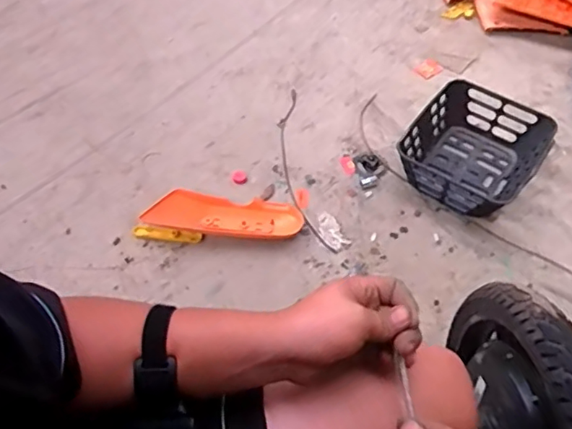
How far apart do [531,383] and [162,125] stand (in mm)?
1086

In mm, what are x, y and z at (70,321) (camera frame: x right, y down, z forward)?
(-181, 90, 456)

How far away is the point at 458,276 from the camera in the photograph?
4.030 ft

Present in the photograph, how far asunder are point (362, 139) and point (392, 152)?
9.1 centimetres

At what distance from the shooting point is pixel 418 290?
1193mm

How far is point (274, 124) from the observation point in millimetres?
1496

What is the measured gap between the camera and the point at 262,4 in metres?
1.866

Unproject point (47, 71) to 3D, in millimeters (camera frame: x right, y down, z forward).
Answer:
(-691, -413, 1567)

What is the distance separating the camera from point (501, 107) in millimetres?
1454

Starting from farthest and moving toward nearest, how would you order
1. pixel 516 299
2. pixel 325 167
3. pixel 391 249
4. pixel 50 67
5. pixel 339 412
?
1. pixel 50 67
2. pixel 325 167
3. pixel 391 249
4. pixel 516 299
5. pixel 339 412

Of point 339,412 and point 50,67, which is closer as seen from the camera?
point 339,412

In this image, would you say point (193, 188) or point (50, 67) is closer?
point (193, 188)

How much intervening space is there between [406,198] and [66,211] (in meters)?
0.812

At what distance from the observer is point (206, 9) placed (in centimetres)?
180.4

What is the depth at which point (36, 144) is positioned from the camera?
4.612ft

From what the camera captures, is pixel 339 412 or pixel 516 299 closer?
pixel 339 412

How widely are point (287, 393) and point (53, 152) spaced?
1124 millimetres

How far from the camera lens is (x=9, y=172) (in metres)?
1.336

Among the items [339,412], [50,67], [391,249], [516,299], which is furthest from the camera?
[50,67]

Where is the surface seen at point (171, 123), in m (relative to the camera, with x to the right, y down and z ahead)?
(-0.309, -0.246, 1.477)

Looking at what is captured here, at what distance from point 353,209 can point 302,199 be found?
12.3 centimetres

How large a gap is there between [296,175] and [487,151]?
0.510m

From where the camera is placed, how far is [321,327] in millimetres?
447
